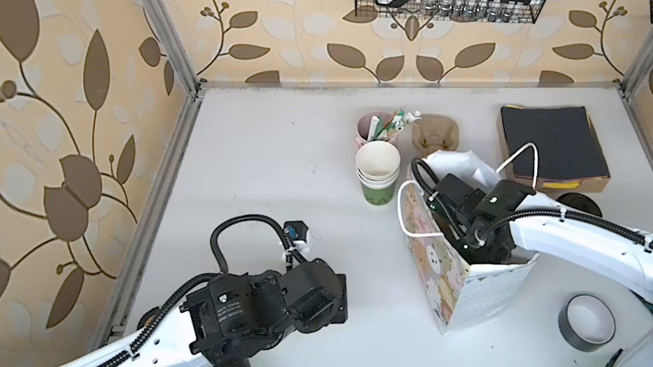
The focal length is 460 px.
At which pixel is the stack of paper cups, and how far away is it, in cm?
(377, 165), 96.7 cm
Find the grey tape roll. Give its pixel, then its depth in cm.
(576, 343), 82.6 cm
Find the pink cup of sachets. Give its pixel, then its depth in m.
(371, 125), 0.900 m
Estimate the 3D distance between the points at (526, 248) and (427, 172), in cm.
23.2
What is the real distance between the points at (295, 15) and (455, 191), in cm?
64.2
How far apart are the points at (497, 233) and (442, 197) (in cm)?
10.7
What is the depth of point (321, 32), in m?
1.136
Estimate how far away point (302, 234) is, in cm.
66.8
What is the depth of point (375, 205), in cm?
98.2
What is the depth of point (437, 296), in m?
0.780
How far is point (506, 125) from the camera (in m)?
1.070
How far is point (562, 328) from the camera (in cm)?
83.7
